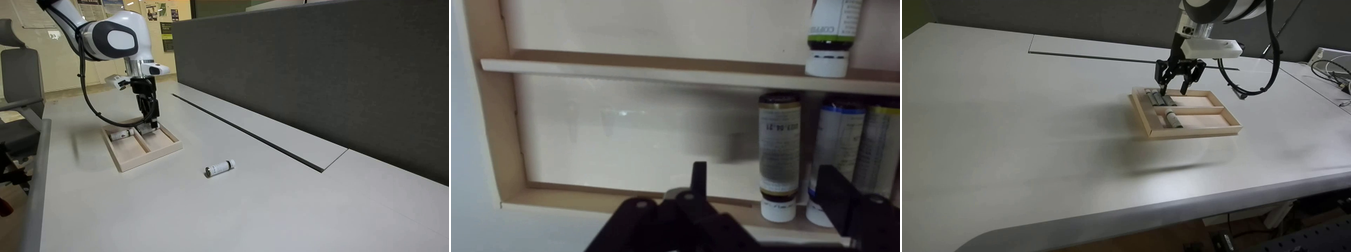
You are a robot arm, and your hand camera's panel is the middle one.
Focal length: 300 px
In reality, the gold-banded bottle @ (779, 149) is 2.4 centimetres wide.
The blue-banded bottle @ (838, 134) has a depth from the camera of 16.5 centimetres.
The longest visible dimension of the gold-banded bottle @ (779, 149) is 8.1 centimetres.
